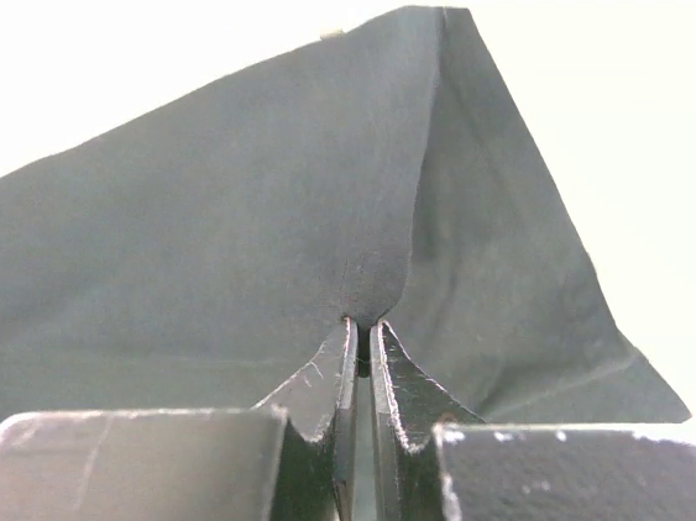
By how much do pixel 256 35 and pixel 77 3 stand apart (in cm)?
9.4

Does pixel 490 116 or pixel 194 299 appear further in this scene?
pixel 194 299

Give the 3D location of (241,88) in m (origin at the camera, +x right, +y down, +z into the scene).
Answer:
(-0.054, -0.087, 0.251)

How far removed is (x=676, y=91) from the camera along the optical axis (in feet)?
0.735

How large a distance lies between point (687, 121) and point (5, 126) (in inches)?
14.16

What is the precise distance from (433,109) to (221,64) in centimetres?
11.0

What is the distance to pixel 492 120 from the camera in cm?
24.2

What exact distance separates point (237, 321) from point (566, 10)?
0.227m

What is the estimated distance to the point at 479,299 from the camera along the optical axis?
25.9 cm

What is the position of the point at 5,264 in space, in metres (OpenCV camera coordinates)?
(-0.192, 0.003, 0.278)

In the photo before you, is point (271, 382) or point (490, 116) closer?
point (490, 116)

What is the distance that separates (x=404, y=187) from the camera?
0.243m

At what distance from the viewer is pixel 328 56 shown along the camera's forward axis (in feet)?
0.784

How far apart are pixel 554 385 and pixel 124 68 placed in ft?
0.947

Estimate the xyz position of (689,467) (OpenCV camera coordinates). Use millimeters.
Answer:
(22, 13, 30)

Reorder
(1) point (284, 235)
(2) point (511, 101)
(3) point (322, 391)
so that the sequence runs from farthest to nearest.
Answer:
1. (1) point (284, 235)
2. (2) point (511, 101)
3. (3) point (322, 391)

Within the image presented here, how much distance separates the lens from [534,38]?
227 mm

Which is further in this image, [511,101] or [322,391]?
[511,101]

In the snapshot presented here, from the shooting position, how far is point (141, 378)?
11.26 inches

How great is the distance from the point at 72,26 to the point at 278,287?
0.561 feet

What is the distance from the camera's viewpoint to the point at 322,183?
0.251m

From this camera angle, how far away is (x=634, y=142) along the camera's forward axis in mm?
233

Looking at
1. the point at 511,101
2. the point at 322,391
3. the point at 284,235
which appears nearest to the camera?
the point at 322,391
